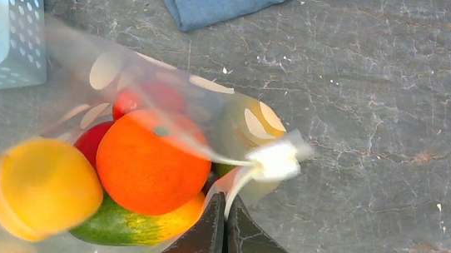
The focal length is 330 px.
Q: Horizontally in the photo, is the path from the fruit-filled zip-top bag at (139, 138) to the yellow fruit at (42, 186) to the right or to the left?
Options: right | left
A: left
Q: For the fruit-filled zip-top bag at (139, 138) to reach the yellow fruit at (42, 186), which vertical direction in the image does it need to move?
Options: down | up
A: down
Q: Which direction in the image, down or up, should the red fruit at (86, 143) be moved toward the yellow fruit at (42, 186)?
Options: down | up
A: down
Q: In this view, is the red fruit at (86, 143) located to the left of the fingertips?
Options: Yes | No
A: Yes
